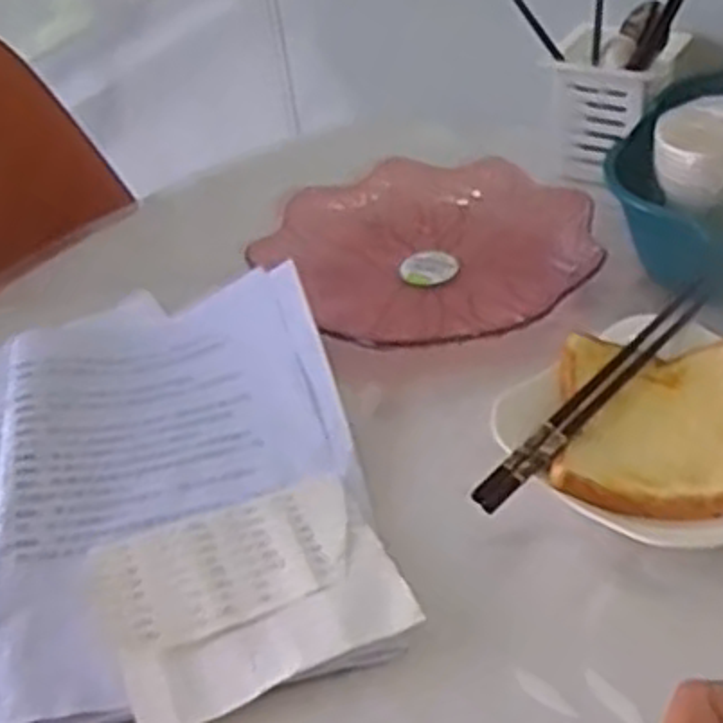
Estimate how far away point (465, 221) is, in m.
0.70
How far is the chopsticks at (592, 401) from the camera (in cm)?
56.9
